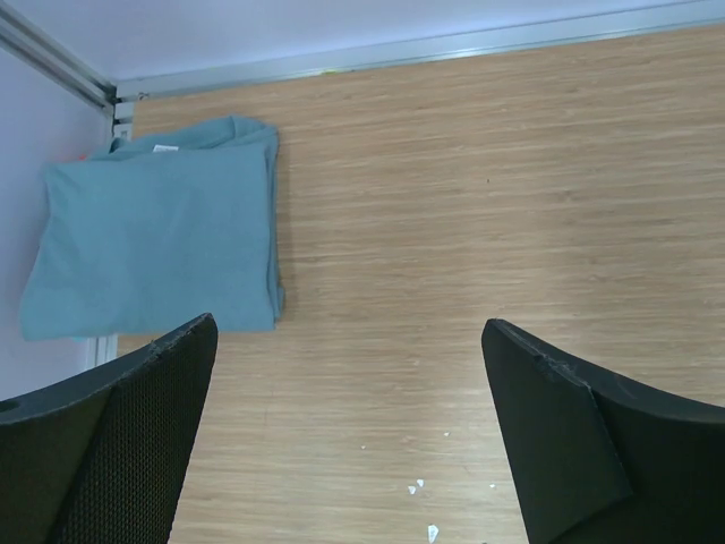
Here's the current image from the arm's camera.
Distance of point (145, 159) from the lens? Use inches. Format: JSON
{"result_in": 17.8}

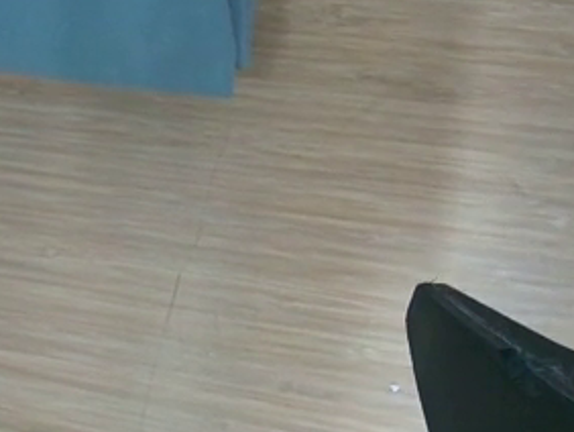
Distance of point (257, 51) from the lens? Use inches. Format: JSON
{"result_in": 13.6}

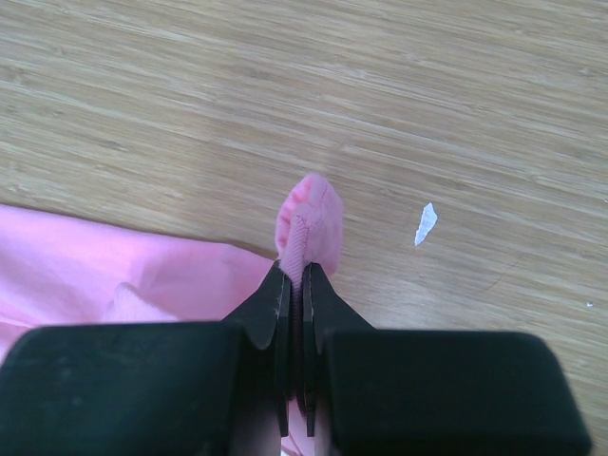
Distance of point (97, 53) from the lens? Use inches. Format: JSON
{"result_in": 10.4}

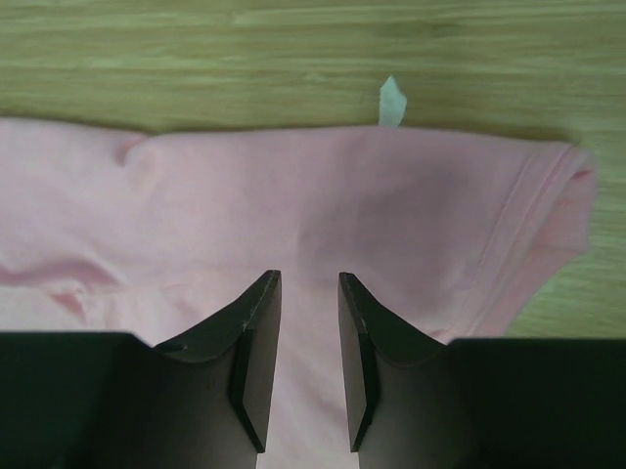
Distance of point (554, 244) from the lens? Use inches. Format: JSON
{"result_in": 5.6}

